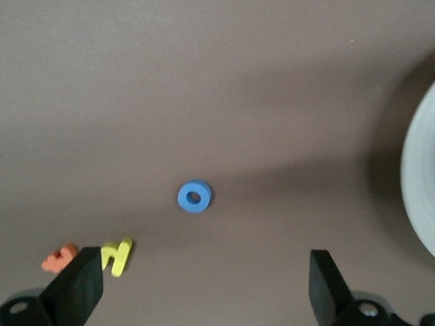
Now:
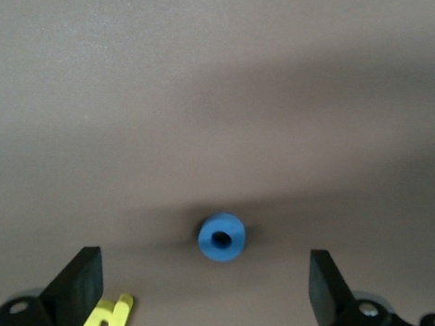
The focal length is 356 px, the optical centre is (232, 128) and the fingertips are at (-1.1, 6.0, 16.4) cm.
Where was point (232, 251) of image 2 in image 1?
[201, 205]
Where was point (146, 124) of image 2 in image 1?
[142, 117]
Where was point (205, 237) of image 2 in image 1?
[182, 195]
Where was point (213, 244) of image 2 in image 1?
[188, 200]
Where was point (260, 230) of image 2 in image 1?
[222, 190]
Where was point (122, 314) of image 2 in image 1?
[124, 252]
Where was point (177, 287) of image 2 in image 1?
[162, 232]
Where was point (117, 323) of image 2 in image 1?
[121, 259]
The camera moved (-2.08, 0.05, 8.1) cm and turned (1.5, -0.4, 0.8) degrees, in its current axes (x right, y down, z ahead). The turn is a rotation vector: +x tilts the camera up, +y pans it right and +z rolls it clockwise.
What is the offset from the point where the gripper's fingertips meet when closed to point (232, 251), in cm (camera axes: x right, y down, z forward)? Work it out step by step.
In image 1: (201, 205)
Lens distortion: small
Without the rotation = (201, 205) rotated by (-1.5, 0.4, -0.8) degrees = (204, 215)
Parallax in y = 215 - 251 = -36 px
Pixels from centre = 215 - 128 = 87 px
Depth = (focal length · move down - pixels from centre · move ahead) / parallax = (356 · 0.05 - 87 · 8.1) / (-36) = (17.8 - 704.7) / (-36) = -686.9 / (-36) = 19.1 cm
Right of the camera = (x - centre x) · depth / focal length = (232 - 232) · 19.1 / 356 = 0.0 cm
Down from the camera = (y - centre y) · depth / focal length = (251 - 128) · 19.1 / 356 = 6.6 cm
From the fingertips = (right, down, depth) - fingertips = (0.0, 6.6, 19.1) - (-1.1, 6.0, 16.4) = (1.1, 0.6, 2.7) cm
Between the fingers? no
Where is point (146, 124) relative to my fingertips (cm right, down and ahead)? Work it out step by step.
In image 1: (142, 117)
Lens distortion: small
Without the rotation = (142, 117) rotated by (-1.5, 0.4, -0.8) degrees = (145, 128)
Parallax in y = 128 - 124 = 4 px, too small to triangulate
Depth ≈ 18.6 cm
Right of the camera = (x - centre x) · depth / focal length = (146 - 232) · 18.6 / 356 = -4.5 cm
Down from the camera = (y - centre y) · depth / focal length = (124 - 128) · 18.6 / 356 = -0.2 cm
From the fingertips = (right, down, depth) - fingertips = (-4.5, -0.2, 18.6) - (-1.1, 6.0, 16.4) = (-3.4, -6.2, 2.2) cm
Between the fingers? no
